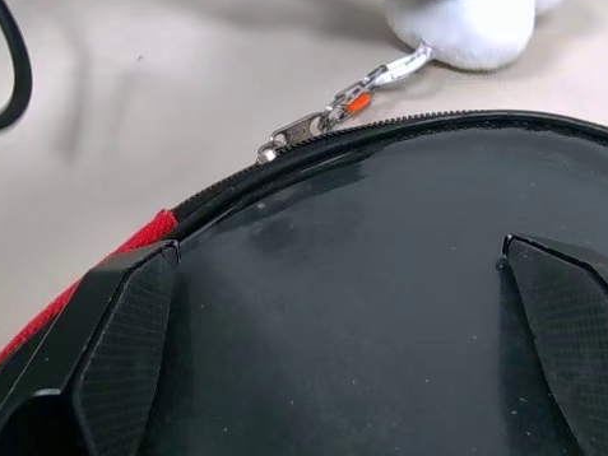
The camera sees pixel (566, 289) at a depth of 82 mm.
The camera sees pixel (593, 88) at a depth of 147 mm.
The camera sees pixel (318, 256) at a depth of 110 mm.
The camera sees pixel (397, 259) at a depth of 109 mm.
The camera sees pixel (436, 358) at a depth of 97 mm.
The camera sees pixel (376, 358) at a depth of 97 mm.
